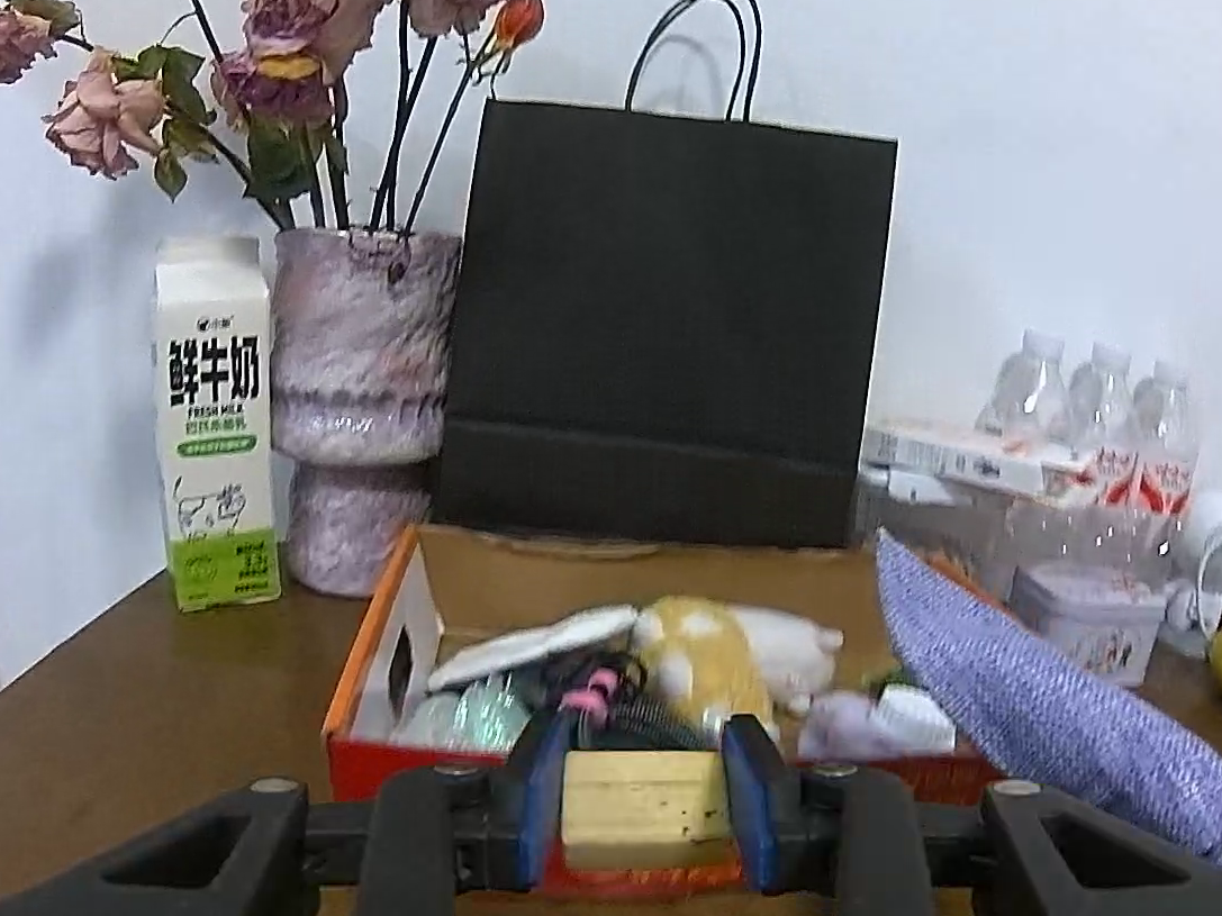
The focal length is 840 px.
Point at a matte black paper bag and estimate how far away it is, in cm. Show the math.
Pixel: (670, 337)
Edge pixels: (462, 241), (881, 293)
Apparent size = sqrt((881 - 462)^2 + (293 - 241)^2) = 422 px
Actual size: about 25.0 cm
Distance from the camera = focal length * actual size / apparent size = 840 * 25.0 / 422 = 49.8 cm
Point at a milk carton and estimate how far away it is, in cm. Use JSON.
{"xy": [216, 428], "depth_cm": 46.2}
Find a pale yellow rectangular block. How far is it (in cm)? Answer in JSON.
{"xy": [640, 809], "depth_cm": 12.2}
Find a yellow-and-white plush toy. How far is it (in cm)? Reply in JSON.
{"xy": [718, 660], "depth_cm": 39.6}
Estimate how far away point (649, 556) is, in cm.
49.2
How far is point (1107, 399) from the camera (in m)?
0.566
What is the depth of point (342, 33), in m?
0.360
